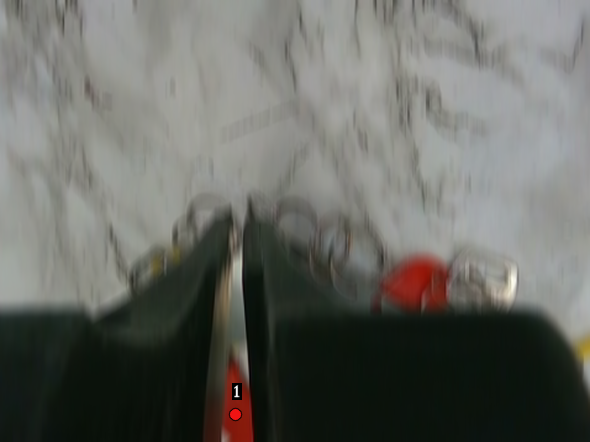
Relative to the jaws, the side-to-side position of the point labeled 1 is 0.5 centimeters left.
